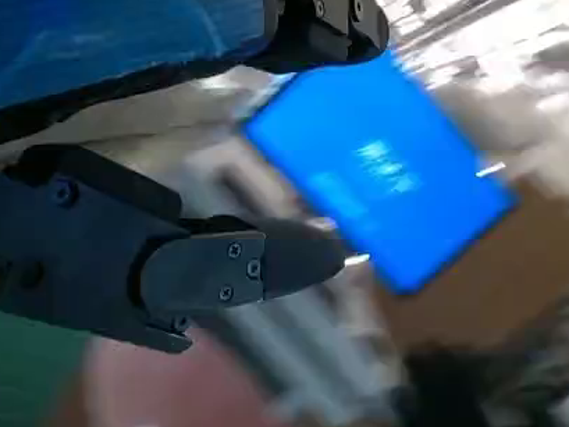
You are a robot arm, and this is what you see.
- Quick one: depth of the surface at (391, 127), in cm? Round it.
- 120 centimetres.
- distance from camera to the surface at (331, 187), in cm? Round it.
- 120 centimetres.
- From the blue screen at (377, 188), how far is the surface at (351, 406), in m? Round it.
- 0.46 metres.
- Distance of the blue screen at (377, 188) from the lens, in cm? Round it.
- 120 centimetres.
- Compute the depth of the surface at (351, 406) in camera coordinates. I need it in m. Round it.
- 1.12 metres.
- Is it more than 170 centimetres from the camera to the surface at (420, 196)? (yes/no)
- No.
